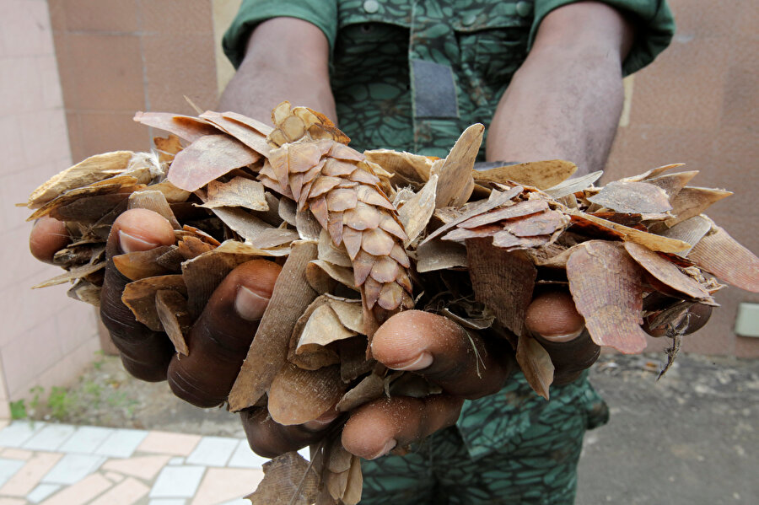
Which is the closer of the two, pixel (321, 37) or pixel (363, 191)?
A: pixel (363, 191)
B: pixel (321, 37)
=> A
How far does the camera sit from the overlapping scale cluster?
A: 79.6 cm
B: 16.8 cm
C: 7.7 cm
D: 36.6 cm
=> D
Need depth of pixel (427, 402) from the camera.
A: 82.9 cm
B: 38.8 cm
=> B
